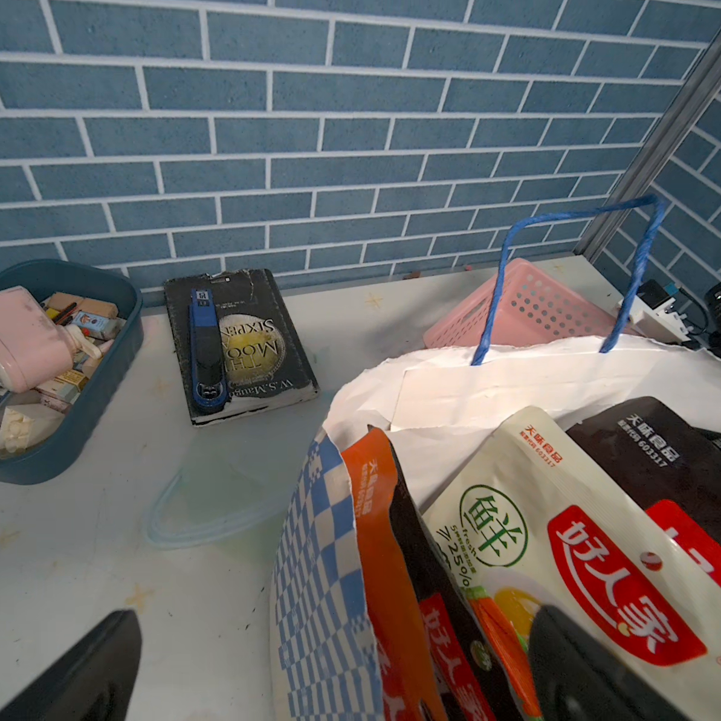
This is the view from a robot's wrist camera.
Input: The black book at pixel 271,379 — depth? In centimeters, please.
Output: Approximately 47.7 cm.
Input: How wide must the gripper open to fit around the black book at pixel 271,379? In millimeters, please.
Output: Around 145 mm, I'd say.
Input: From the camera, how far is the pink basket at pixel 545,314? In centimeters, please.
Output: The pink basket at pixel 545,314 sits about 57.1 cm away.
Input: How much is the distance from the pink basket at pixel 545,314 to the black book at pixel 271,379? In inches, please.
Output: About 15.5 in.
